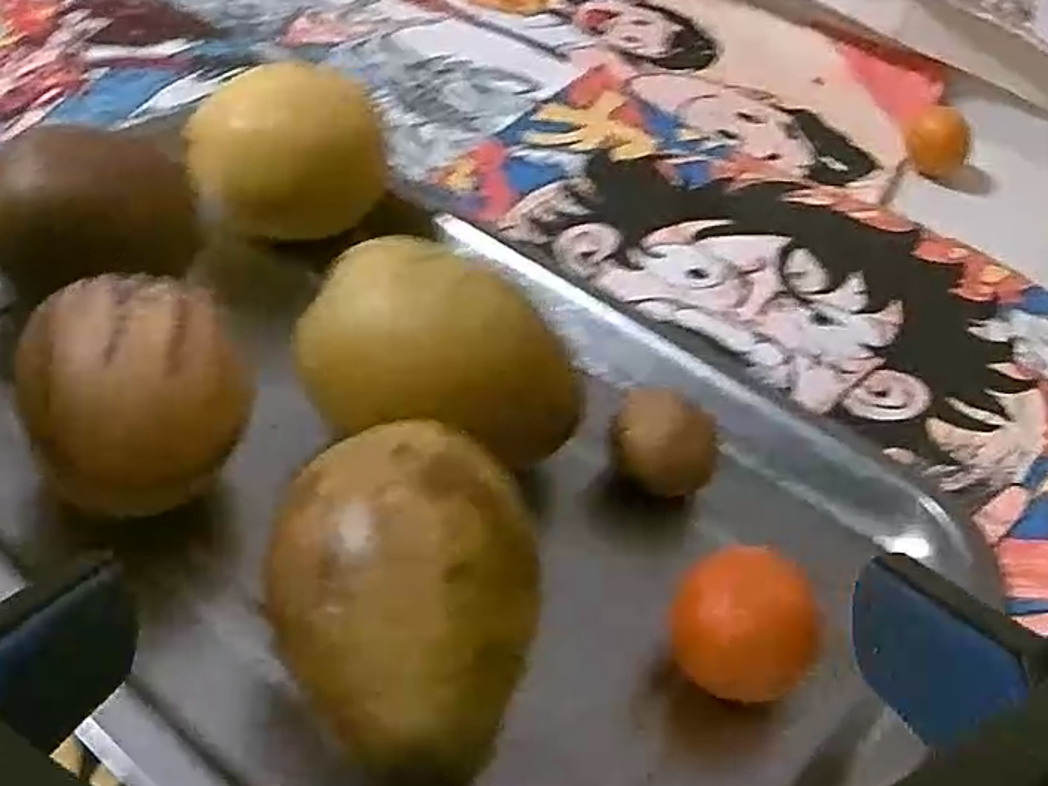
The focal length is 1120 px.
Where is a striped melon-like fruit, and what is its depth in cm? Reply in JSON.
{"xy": [130, 390], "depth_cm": 21.4}
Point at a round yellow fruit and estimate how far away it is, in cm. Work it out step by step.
Location: (286, 149)
Endpoints: (271, 64), (302, 253)
Span in pixels = √((302 − 271)² + (253 − 64)²) = 192 px
Real span ≈ 5.9 cm
Depth = focal length × real span ÷ span in pixels = 1120 × 5.9 ÷ 192 = 34.4 cm
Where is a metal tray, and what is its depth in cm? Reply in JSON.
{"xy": [906, 513], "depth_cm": 28.0}
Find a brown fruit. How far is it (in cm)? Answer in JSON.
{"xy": [85, 211], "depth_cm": 27.3}
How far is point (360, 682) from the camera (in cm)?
17.9
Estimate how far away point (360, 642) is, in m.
0.181
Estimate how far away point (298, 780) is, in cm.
19.7
